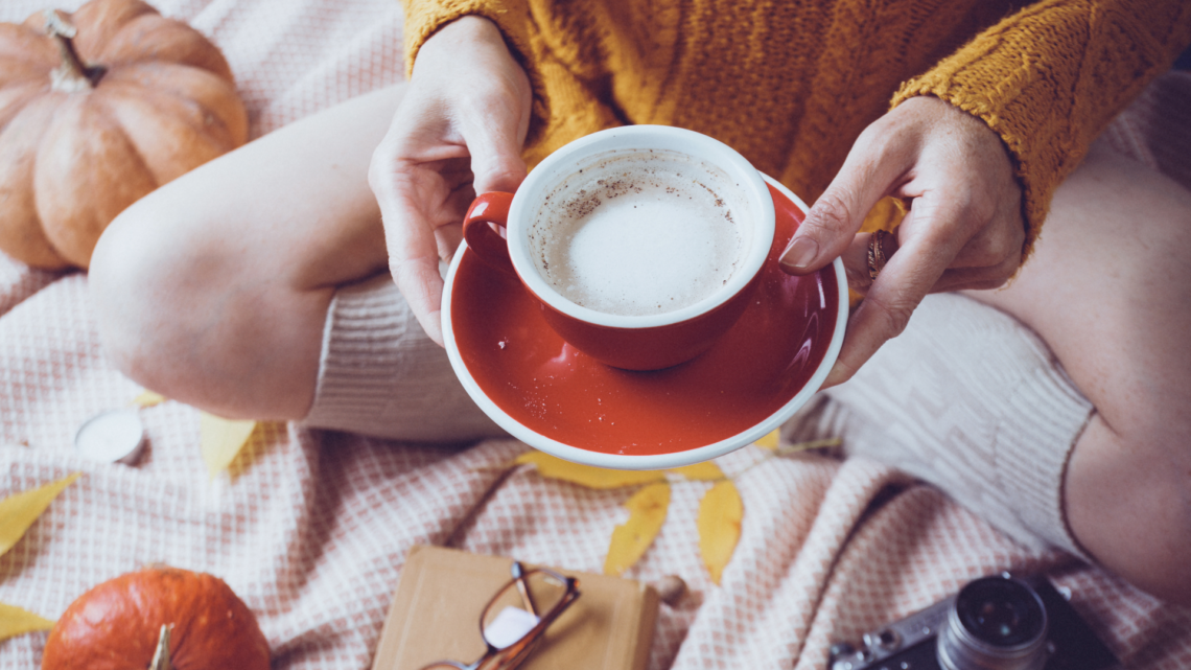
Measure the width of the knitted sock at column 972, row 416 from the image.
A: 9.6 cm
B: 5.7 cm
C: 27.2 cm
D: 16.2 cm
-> A
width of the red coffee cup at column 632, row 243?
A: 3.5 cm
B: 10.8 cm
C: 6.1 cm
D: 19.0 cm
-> B
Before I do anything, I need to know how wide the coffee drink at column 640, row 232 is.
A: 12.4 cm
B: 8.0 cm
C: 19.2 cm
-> B
